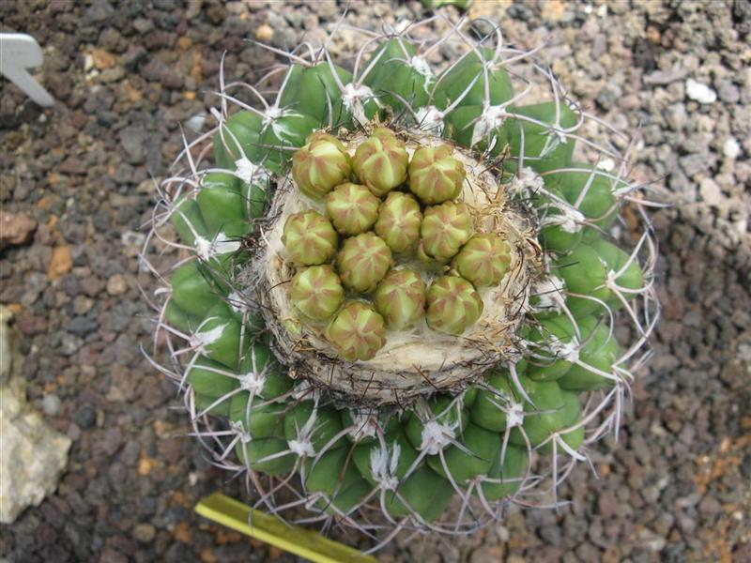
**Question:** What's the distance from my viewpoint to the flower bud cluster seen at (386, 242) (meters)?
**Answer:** Estimated at 0.350 m.

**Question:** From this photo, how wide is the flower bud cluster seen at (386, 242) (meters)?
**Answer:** Probably around 0.077 m.

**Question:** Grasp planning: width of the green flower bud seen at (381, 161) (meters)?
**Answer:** About 0.022 m across.

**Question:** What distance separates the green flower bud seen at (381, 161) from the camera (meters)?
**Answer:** It's roughly 0.352 m from the lens.

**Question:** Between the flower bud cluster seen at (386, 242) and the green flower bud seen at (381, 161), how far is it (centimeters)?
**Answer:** Roughly 2.6 cm in a straight line.

